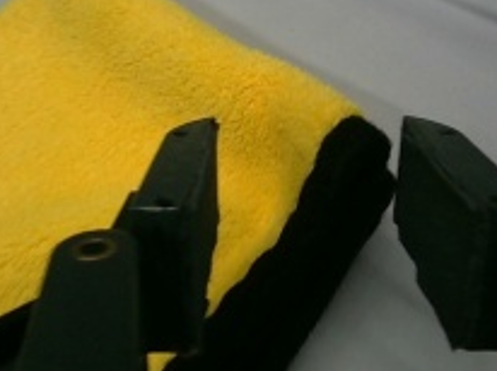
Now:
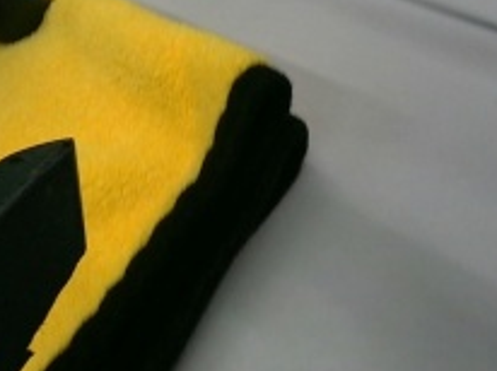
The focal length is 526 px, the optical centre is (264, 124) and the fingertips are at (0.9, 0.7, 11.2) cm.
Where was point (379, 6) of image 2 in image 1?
[468, 28]
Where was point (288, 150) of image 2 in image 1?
[369, 226]
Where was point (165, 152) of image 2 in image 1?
[238, 203]
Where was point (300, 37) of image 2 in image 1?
[377, 60]
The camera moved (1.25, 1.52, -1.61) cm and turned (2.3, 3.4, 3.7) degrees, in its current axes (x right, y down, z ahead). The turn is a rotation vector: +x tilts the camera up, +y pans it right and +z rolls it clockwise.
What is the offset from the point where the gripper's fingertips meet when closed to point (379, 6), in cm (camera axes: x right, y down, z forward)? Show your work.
Same point in image 1: (468, 28)
Lens distortion: small
Corrected for the turn = (468, 28) rotated by (-2.3, -3.4, -3.7) degrees = (426, 40)
Shift in x = 426 − 379 = 47 px
Pixels from centre = 426 − 264 = 162 px
Depth = (focal length × move right − pixels from centre × move ahead) / shift = (526 × 1.25 − 162 × (-1.61)) / 47 = (657.5 − (-260.82)) / 47 = 918.32 / 47 = 19.5 cm
Right of the camera = (x − centre x) × depth / focal length = (379 − 264) × 19.5 / 526 = 4.3 cm
Down from the camera = (y − centre y) × depth / focal length = (6 − 124) × 19.5 / 526 = -4.4 cm
From the fingertips = (right, down, depth) − fingertips = (4.3, -4.4, 19.5) − (0.9, 0.7, 11.2) = (3.4, -5.1, 8.3) cm
Would closing now pinch that exact spot? no
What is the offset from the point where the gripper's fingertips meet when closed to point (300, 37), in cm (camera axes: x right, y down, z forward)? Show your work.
Same point in image 1: (377, 60)
Lens distortion: small
Corrected for the turn = (377, 60) rotated by (-2.3, -3.4, -3.7) degrees = (341, 76)
Shift in x = 341 − 300 = 41 px
Pixels from centre = 341 − 264 = 77 px
Depth = (focal length × move right − pixels from centre × move ahead) / shift = (526 × 1.25 − 77 × (-1.61)) / 41 = (657.5 − (-123.97)) / 41 = 781.47 / 41 = 19.1 cm
Right of the camera = (x − centre x) × depth / focal length = (300 − 264) × 19.1 / 526 = 1.3 cm
Down from the camera = (y − centre y) × depth / focal length = (37 − 124) × 19.1 / 526 = -3.2 cm
From the fingertips = (right, down, depth) − fingertips = (1.3, -3.2, 19.1) − (0.9, 0.7, 11.2) = (0.4, -3.9, 7.9) cm
Would closing now pinch that exact spot? no
